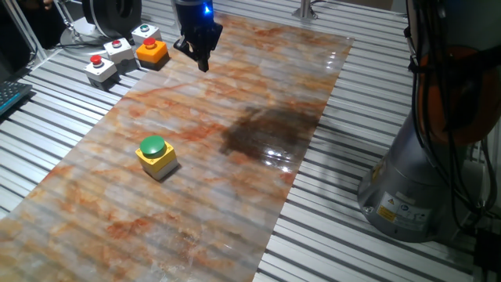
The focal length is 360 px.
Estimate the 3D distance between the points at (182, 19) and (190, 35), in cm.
3.5
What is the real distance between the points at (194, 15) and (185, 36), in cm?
5.5
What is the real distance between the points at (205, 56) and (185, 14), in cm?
12.5
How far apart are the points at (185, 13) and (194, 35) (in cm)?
5.5
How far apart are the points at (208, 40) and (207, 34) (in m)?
0.017
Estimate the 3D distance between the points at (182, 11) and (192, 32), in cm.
5.0
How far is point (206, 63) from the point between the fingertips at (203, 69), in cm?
1.7
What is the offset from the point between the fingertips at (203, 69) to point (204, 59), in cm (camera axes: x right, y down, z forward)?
0.4, -2.0, -1.9
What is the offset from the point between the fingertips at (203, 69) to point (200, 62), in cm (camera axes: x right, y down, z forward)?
-0.3, -1.0, -3.0
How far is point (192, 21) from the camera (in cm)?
71.6
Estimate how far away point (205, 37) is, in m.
0.781
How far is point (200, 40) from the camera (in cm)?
76.2
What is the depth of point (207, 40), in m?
0.782
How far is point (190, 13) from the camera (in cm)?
70.5
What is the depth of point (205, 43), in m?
0.792
